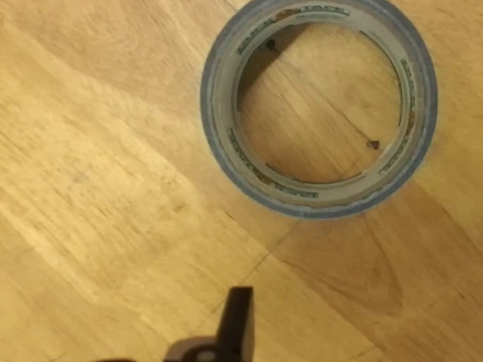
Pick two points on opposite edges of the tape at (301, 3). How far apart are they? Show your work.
Physical span ≈ 9.1 cm
Edges: (201, 99), (437, 99)
Apparent span = 437 - 201 = 236 px
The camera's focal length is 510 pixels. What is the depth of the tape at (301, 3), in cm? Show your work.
Depth = focal length * physical span / apparent span = 510 * 9.1 / 236 = 19.7 cm
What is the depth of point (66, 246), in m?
0.270
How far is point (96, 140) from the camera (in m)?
0.255
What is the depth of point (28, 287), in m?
0.277
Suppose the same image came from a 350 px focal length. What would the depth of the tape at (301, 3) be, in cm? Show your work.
Depth = focal length * physical span / apparent span = 350 * 9.1 / 236 = 13.5 cm
